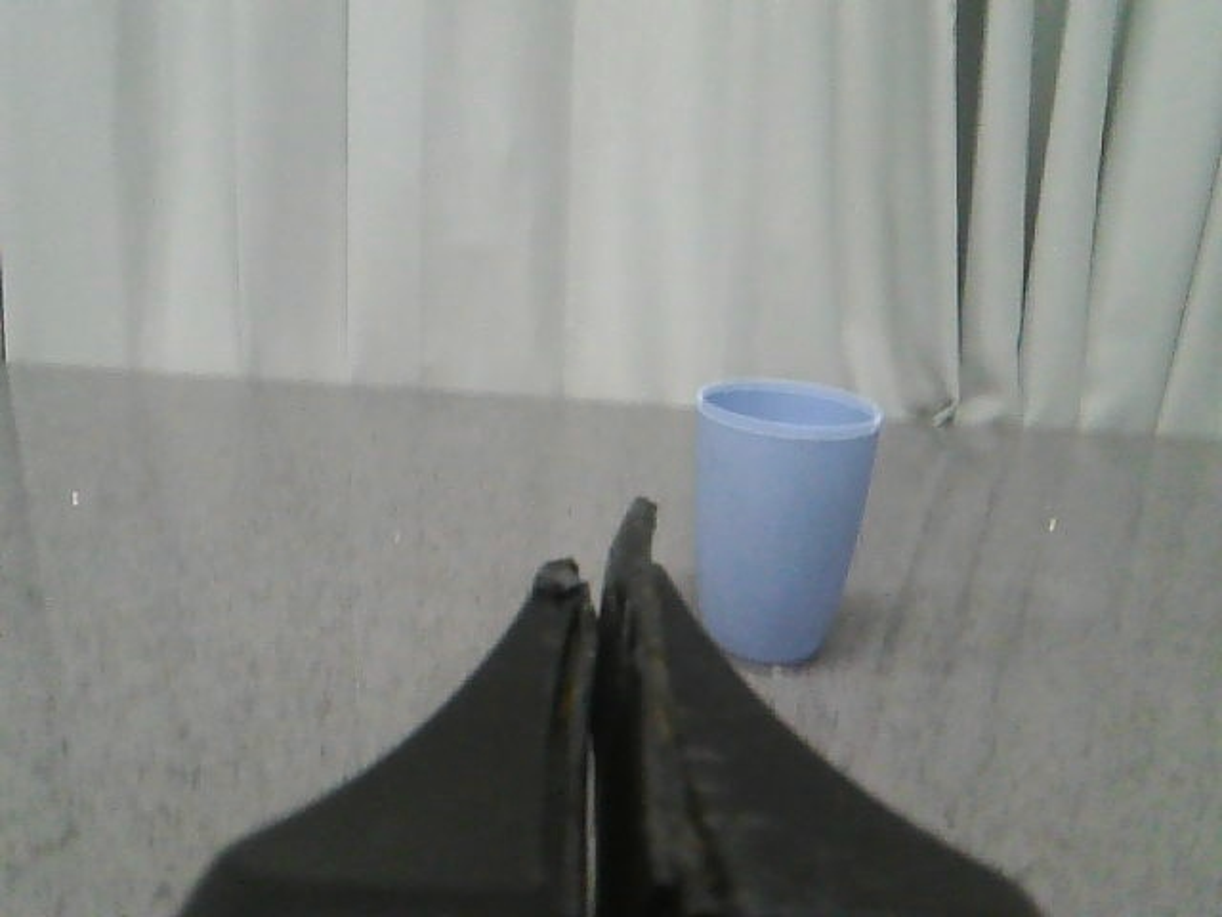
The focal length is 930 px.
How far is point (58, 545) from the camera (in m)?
0.474
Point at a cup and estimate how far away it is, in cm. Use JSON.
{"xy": [783, 447], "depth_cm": 36.5}
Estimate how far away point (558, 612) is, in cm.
10.6
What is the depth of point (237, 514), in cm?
52.6
